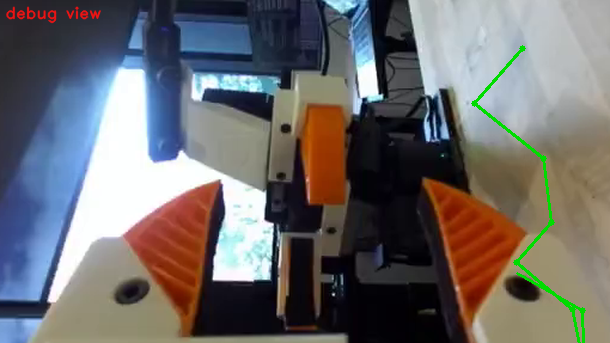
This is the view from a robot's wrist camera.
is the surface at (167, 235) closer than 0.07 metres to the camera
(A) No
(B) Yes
A
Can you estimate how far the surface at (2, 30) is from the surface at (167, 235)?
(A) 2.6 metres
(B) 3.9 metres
B
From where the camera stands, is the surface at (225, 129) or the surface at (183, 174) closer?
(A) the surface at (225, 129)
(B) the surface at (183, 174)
A
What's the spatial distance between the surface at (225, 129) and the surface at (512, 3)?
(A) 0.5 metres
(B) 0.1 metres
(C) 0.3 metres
C
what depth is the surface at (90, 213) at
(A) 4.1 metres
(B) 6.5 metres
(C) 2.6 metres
C
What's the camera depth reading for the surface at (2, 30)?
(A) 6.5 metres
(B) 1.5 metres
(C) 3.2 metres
C
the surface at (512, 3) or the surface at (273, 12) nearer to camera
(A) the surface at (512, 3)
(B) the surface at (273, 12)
A
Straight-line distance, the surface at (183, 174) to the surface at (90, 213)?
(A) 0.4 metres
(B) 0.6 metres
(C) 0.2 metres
B
